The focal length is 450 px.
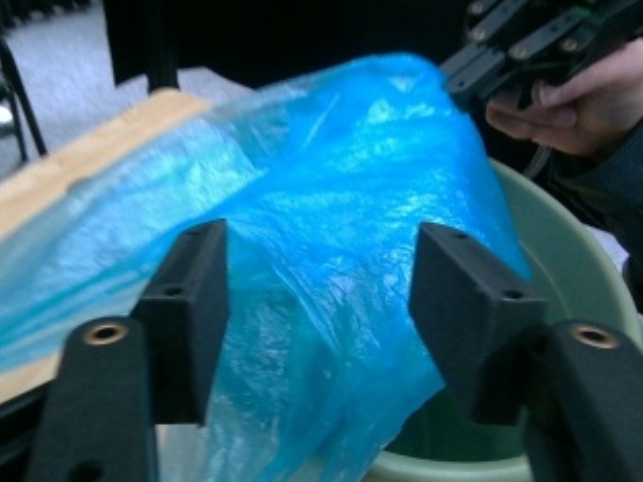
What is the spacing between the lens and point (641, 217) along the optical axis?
328 millimetres

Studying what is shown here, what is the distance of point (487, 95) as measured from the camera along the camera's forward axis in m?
0.22

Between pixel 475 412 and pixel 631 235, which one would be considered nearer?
pixel 475 412

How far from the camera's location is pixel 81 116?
60.91 inches

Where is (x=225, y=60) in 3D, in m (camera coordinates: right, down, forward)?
(-0.326, -0.613, 1.491)

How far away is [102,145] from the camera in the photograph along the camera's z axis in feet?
1.77

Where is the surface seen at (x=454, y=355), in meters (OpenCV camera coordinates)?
(0.024, 0.021, 0.083)

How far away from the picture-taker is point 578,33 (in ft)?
0.72

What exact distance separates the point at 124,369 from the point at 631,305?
230 millimetres

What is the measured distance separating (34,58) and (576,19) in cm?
216.0

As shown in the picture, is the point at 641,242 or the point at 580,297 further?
the point at 641,242

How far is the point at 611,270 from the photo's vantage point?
0.761 ft

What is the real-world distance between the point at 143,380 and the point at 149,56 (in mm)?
1612

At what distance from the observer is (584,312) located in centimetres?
23.8

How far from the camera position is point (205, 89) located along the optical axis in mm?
1715

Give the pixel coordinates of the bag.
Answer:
(328, 182)

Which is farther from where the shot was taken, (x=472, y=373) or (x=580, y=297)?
(x=580, y=297)

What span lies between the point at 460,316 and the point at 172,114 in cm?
61.3
